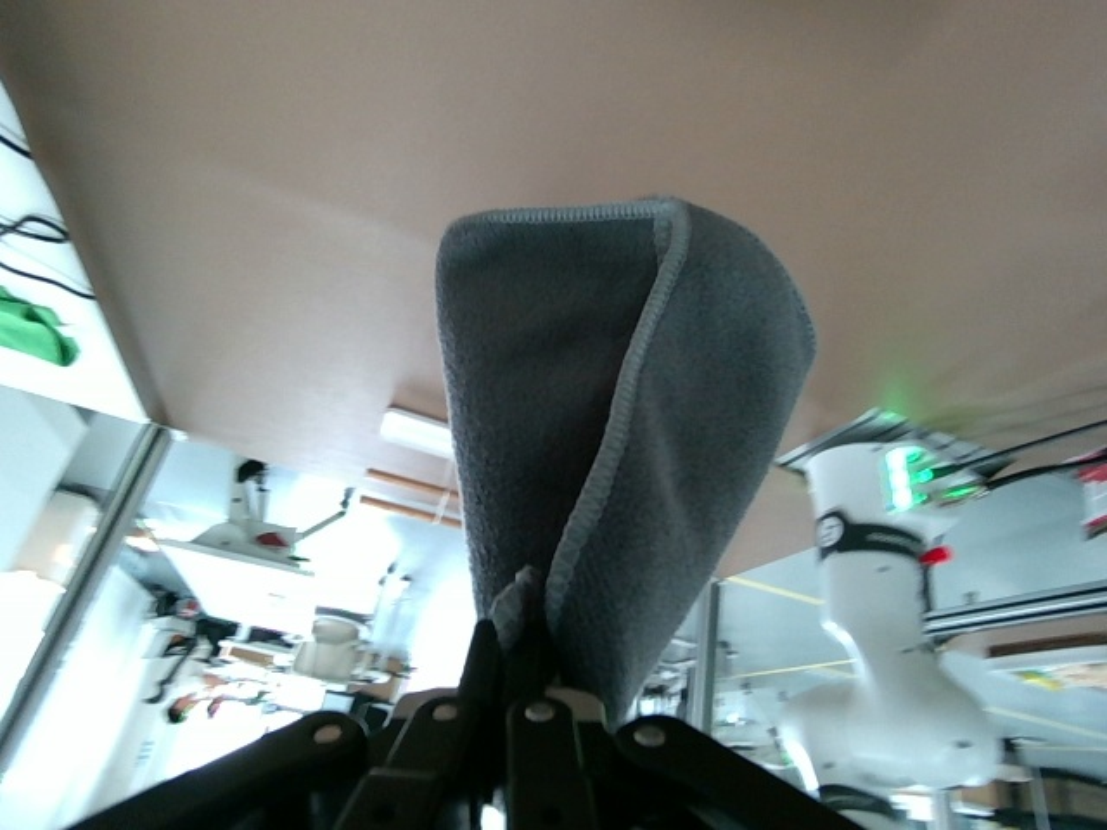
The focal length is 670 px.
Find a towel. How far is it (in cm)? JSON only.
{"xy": [628, 341], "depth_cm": 18.0}
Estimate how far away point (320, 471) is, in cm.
128.7
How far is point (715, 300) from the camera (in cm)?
18.0
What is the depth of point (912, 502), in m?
0.825
